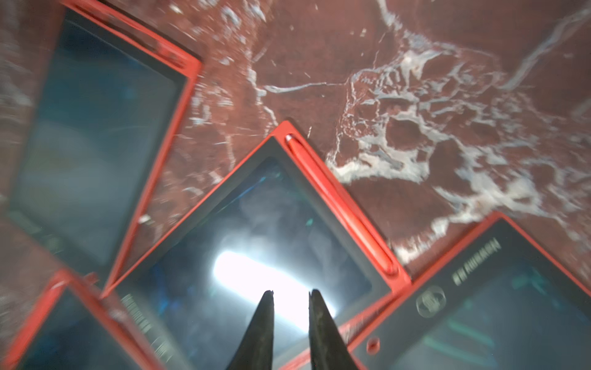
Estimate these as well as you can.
Query: Let me know the depth of the red stylus at [338, 205]. Answer in a sentence.
Result: In this image, the depth of the red stylus at [338, 205] is roughly 15.3 cm.
Query: At what distance from the camera does the point at [328, 91] appear? Answer in a sentence.
Result: Relative to the camera, the point at [328, 91] sits at a depth of 15.2 cm.
Query: Which is farther from the spot the photo was taken from, the point at [474, 353] or the point at [59, 86]? Answer in a sentence.
Result: Of the point at [474, 353] and the point at [59, 86], the camera is farther from the point at [59, 86].
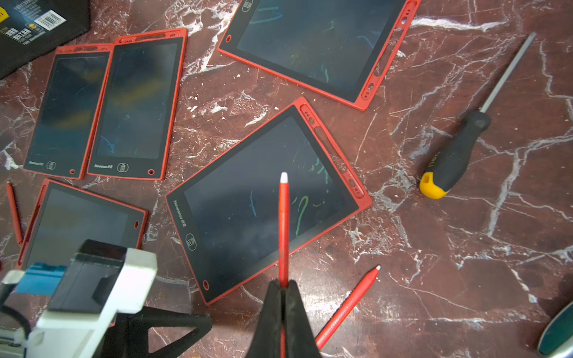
Query: Let me know the depth of the tilted red-framed writing tablet at [266, 201]. Answer in a sentence.
Result: In this image, the depth of the tilted red-framed writing tablet at [266, 201] is roughly 24.1 cm.
Query: At what distance from the camera does the screwdriver at [458, 152] appear? Answer in a sentence.
Result: Relative to the camera, the screwdriver at [458, 152] sits at a depth of 18.3 cm.
Query: Which is farther from the spot the photo was taken from, the point at [430, 312] or the red stylus at [284, 223]? Answer in a sentence.
Result: Of the point at [430, 312] and the red stylus at [284, 223], the camera is farther from the point at [430, 312].
